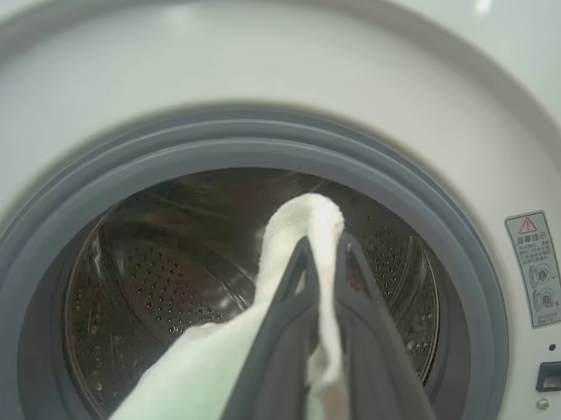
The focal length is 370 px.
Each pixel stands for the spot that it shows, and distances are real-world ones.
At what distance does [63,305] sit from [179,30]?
0.606 feet

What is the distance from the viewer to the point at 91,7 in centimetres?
17.8

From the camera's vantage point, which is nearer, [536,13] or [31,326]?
[536,13]

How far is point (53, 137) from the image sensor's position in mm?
198

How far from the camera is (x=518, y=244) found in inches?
7.84

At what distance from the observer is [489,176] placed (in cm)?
19.2

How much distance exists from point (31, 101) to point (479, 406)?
32.1cm

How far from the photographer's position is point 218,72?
0.617 feet

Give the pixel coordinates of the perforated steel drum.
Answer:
(167, 284)

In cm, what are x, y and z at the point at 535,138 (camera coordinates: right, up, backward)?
(13.9, 3.9, -18.3)

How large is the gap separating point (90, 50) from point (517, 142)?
0.23 meters

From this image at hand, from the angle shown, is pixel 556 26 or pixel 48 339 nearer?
pixel 556 26

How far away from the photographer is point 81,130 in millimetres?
193

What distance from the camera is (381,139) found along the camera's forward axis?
19.2 cm

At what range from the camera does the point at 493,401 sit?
226 millimetres

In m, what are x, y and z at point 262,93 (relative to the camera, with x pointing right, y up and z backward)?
(-0.009, 0.059, -0.189)

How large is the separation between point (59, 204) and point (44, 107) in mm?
49
